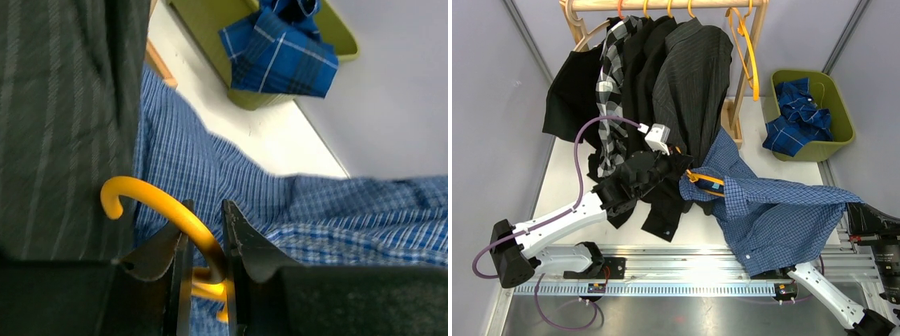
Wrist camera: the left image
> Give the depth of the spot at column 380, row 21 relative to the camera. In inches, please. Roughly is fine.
24in
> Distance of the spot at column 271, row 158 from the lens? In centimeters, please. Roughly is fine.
60cm
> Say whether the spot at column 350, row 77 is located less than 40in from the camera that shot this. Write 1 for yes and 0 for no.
1
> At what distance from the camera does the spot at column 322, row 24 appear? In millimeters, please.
689mm
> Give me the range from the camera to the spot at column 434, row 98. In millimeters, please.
591mm
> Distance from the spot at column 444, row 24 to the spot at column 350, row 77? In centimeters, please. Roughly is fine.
18cm
